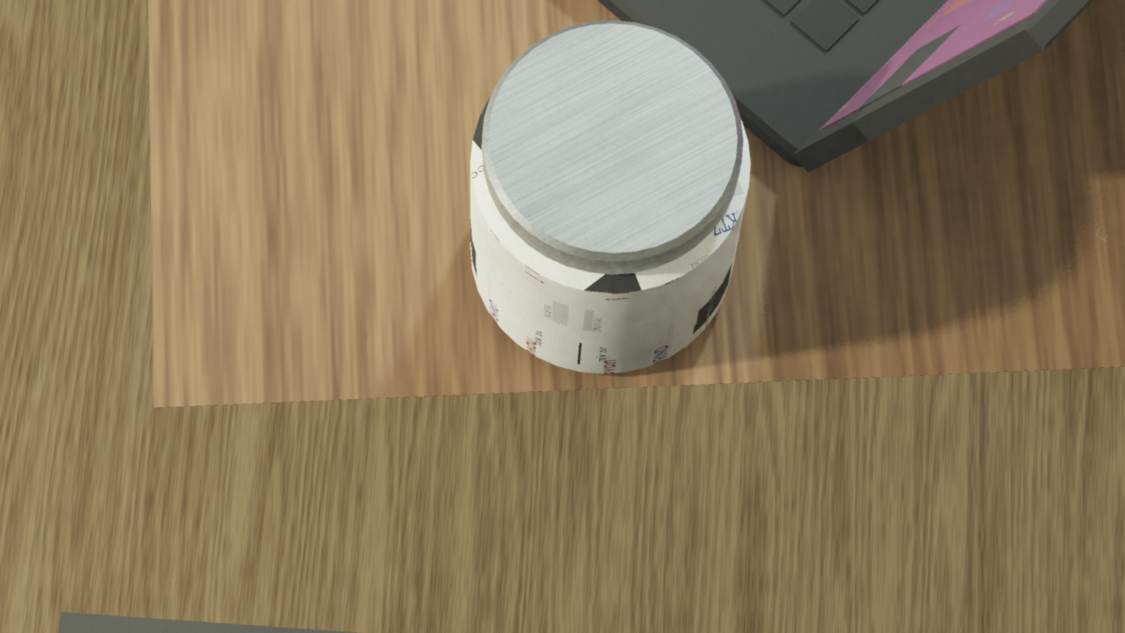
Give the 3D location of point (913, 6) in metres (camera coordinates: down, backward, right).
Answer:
(-0.104, -1.187, 0.118)

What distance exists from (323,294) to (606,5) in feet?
0.457

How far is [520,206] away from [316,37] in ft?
0.519

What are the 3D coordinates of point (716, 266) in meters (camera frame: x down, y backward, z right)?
(-0.016, -1.098, 0.048)

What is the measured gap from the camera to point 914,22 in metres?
1.185

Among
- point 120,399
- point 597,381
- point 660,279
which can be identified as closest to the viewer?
point 660,279

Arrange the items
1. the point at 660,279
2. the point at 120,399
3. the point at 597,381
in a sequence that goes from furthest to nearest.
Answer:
the point at 120,399 → the point at 597,381 → the point at 660,279

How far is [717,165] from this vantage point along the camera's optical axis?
1.069 meters

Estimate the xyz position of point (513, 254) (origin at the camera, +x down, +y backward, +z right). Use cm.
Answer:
(-1.9, -107.9, -1.5)

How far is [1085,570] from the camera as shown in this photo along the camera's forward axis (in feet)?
6.735

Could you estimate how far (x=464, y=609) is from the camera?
2036 mm

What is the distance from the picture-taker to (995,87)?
1.191 metres

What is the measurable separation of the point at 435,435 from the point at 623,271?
1010 millimetres

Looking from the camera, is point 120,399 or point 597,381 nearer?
point 597,381

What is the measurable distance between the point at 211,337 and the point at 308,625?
0.894 meters

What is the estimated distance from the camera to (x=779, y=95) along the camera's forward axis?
117.5cm

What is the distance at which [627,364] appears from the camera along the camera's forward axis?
113.9 cm

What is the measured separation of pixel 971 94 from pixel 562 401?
2.986 feet

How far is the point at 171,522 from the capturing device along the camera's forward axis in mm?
2049

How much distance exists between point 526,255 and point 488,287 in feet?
0.187

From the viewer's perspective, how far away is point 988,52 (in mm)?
1000

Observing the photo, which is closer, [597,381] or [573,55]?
[573,55]
